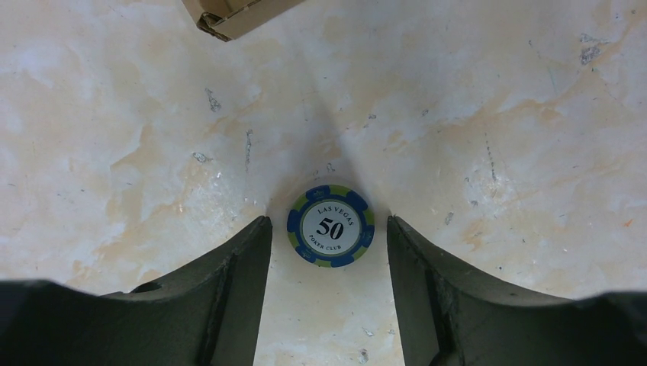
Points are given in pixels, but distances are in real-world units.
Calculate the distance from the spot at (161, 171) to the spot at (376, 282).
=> ~11.3 centimetres
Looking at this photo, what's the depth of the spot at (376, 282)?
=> ~16.0 centimetres
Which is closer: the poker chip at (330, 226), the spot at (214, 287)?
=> The spot at (214, 287)
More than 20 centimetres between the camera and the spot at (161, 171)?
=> No
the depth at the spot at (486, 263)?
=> ~15.5 centimetres
